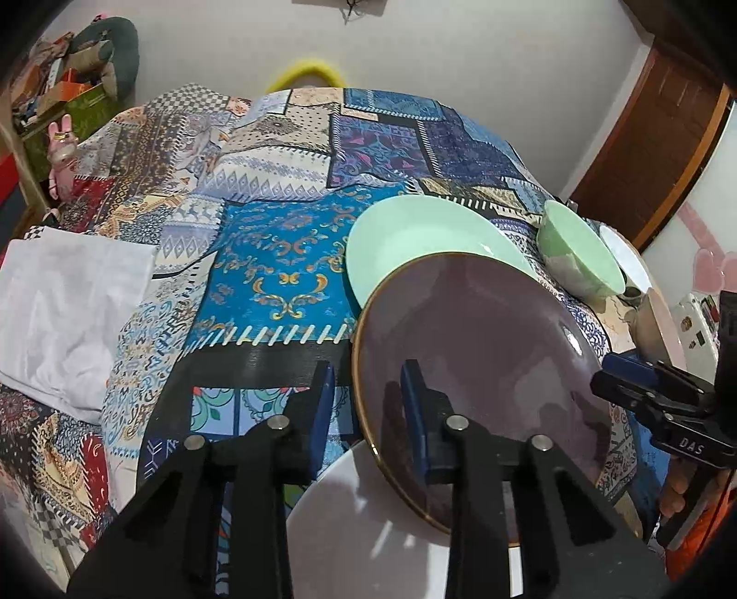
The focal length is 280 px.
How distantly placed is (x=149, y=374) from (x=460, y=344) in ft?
0.751

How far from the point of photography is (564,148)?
1.536 metres

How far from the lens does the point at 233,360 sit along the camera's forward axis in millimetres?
151

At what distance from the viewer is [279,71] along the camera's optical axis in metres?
0.946

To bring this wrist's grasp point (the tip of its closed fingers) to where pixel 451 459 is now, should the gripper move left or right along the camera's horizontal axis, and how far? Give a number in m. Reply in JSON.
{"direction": "right", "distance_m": 0.024}

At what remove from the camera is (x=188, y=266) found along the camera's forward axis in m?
0.272

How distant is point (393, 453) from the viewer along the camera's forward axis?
10.5 centimetres

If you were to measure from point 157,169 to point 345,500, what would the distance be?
2.359ft

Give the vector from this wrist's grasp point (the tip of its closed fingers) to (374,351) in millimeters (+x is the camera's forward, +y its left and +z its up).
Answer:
(4, -3, 9)

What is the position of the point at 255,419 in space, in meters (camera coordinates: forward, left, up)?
(0.134, 0.061, -0.065)

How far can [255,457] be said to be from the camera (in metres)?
0.062

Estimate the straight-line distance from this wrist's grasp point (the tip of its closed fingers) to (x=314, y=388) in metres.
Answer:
0.038

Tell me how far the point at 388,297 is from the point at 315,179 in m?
0.313

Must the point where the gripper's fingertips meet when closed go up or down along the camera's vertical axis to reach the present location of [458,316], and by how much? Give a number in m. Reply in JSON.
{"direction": "up", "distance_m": 0.023}

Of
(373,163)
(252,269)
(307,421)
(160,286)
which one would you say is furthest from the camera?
(373,163)

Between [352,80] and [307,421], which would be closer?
[307,421]

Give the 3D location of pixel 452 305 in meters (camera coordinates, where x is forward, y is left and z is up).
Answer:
(0.172, -0.052, -0.005)

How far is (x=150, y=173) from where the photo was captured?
46.4cm

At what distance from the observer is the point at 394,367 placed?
136 mm

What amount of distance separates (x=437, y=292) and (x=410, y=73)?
4.731 feet

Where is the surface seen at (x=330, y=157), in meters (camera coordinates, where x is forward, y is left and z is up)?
(0.406, 0.062, 0.222)

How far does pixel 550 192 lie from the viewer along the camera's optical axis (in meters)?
1.906

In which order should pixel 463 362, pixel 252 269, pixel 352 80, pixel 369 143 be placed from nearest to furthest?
pixel 463 362 → pixel 252 269 → pixel 369 143 → pixel 352 80

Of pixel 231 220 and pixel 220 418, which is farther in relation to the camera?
pixel 231 220

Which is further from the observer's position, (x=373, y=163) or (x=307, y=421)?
(x=373, y=163)

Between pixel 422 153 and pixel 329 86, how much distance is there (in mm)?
941

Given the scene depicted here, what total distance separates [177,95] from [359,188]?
628 mm
